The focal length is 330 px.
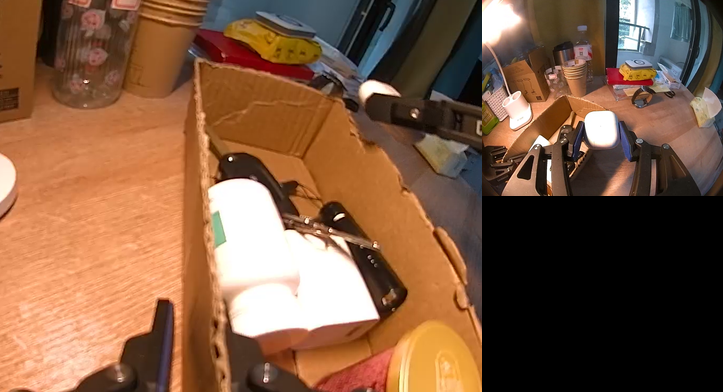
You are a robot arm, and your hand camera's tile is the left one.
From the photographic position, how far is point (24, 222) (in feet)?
0.468

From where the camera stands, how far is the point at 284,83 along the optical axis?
0.248 m

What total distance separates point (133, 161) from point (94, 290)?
106 mm

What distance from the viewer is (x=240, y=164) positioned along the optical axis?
8.51 inches

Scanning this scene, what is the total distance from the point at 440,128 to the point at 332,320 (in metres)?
0.109

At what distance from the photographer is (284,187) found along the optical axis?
0.234 m

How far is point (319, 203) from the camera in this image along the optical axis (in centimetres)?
25.3

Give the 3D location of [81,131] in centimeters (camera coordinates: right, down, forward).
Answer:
(-11.7, -5.1, 21.8)

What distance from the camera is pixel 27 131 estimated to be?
0.645 feet

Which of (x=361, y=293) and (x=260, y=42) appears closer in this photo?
(x=361, y=293)

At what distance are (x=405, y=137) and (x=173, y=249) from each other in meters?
0.165

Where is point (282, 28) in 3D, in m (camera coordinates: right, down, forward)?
(0.062, -0.221, 0.389)

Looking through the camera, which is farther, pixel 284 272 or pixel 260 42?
pixel 260 42

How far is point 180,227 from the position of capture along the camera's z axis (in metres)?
0.186

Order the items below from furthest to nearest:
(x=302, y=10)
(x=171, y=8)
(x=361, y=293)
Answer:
(x=302, y=10)
(x=171, y=8)
(x=361, y=293)

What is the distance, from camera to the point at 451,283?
13.2 cm

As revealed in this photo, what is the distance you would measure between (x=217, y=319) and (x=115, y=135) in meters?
0.188

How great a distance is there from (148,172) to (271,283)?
0.124 metres

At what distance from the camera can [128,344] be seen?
87 millimetres

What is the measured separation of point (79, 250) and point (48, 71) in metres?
0.236

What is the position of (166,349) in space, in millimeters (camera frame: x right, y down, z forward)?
(-21, 45, 86)

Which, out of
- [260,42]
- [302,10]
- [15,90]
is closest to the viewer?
[15,90]
